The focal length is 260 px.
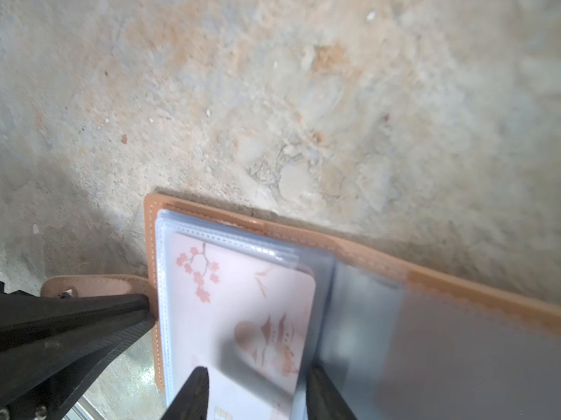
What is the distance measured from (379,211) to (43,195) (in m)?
0.187

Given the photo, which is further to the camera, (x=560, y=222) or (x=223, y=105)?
(x=223, y=105)

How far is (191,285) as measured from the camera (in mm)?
102

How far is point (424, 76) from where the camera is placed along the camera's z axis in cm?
6.8

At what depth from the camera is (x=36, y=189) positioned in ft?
0.487

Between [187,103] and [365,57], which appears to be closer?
[365,57]

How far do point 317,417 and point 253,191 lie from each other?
69mm

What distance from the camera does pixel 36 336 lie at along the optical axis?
0.298 feet

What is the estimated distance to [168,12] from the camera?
90 mm

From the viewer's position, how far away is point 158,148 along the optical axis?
104mm

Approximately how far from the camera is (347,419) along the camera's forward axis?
0.066 m

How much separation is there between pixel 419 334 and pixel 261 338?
5.0 centimetres

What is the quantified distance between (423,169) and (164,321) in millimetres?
116

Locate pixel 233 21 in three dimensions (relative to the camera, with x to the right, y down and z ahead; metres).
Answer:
(-0.015, -0.054, 0.083)

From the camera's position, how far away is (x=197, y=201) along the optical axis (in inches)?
3.99

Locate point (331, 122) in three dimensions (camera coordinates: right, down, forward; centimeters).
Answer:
(1.4, -2.3, 7.7)

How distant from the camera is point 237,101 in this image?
8.7cm

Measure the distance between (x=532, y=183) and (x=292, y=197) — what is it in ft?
0.186

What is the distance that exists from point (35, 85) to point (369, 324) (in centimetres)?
18.8

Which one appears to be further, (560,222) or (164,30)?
(164,30)

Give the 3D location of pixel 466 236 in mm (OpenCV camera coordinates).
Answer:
(47, 7, 71)
